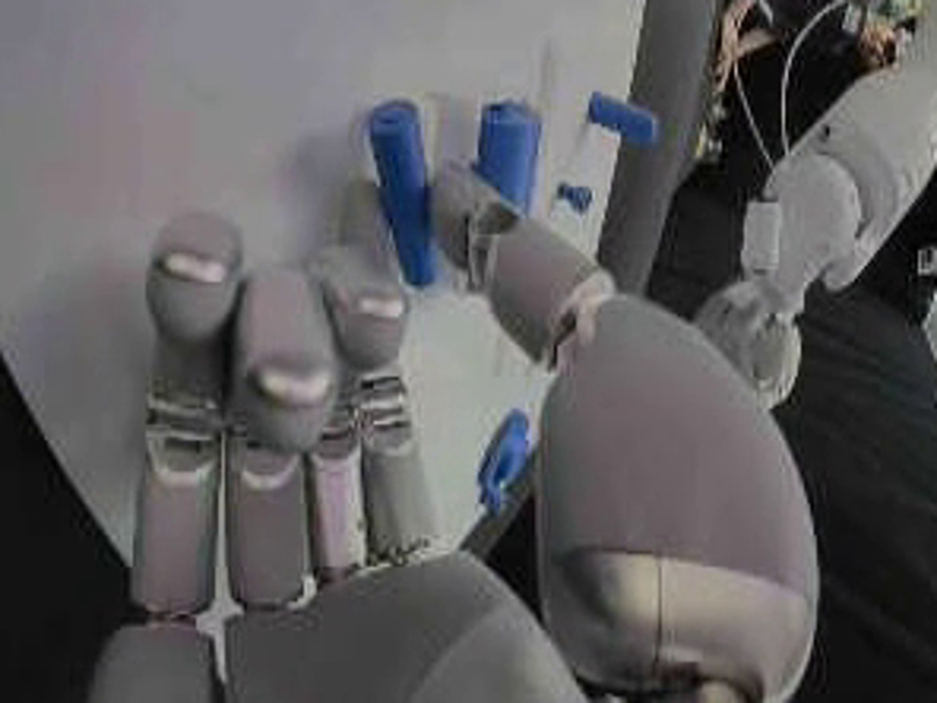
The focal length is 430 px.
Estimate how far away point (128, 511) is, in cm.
10.6
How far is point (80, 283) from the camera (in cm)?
7.8
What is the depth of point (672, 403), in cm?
6.8
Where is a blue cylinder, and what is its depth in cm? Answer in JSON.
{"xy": [394, 125], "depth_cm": 11.3}
